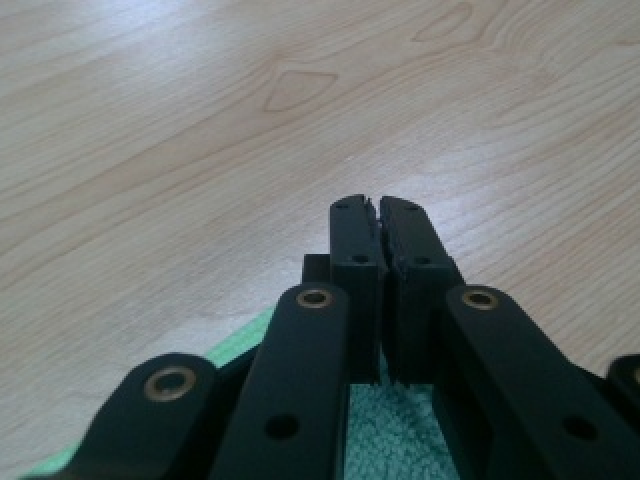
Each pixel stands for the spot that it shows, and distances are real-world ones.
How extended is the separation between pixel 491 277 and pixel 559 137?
0.07 meters

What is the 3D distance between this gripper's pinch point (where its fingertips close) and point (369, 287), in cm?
2.7

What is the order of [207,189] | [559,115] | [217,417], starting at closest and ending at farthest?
1. [217,417]
2. [207,189]
3. [559,115]

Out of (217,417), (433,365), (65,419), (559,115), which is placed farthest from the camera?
(559,115)

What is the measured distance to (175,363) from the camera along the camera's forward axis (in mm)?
66

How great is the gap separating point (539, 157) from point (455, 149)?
0.102ft

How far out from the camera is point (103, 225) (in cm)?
13.3

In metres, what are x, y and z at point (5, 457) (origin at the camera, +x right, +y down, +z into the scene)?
(-0.075, 0.052, 0.108)

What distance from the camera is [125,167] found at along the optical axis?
0.464 ft

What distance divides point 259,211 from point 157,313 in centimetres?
4.2

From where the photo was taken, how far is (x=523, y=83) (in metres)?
0.17

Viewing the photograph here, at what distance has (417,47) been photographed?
17.0cm

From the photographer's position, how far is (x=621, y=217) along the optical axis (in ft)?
0.47

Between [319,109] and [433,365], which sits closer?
[433,365]

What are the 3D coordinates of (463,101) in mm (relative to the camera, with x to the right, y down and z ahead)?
(54, -52, 160)

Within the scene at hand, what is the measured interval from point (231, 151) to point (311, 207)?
33 mm

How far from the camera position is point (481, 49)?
6.76 inches

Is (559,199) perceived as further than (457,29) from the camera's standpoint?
No

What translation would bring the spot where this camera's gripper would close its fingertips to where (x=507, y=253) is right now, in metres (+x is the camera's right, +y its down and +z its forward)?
(0.044, 0.002, 0.025)

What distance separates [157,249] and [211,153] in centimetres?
3.7

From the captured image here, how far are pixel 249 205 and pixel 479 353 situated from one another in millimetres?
92

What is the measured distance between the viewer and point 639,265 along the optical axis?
136mm

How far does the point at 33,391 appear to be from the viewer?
0.373 ft

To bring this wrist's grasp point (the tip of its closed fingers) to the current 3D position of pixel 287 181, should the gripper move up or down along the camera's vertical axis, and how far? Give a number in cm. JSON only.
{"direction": "up", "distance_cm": 2.1}

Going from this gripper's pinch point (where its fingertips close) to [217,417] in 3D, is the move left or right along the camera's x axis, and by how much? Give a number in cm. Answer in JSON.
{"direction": "left", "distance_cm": 3.1}

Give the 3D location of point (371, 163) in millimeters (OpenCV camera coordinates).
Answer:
(17, -26, 147)

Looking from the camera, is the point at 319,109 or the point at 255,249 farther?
the point at 319,109
